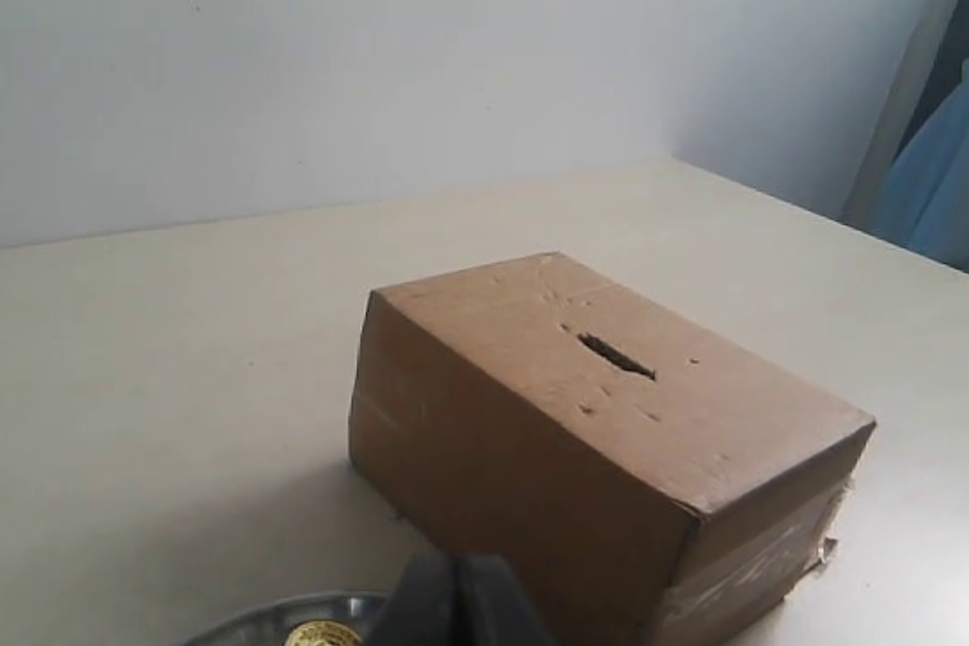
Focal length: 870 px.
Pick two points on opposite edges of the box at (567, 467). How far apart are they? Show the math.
Real span ≈ 22.8 cm
Edges: (359, 359), (792, 585)
Span in the image = √((792 - 359)² + (585 - 359)²) = 488 px
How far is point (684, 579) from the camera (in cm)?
31.3
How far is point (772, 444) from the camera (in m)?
0.34
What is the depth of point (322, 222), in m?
0.76
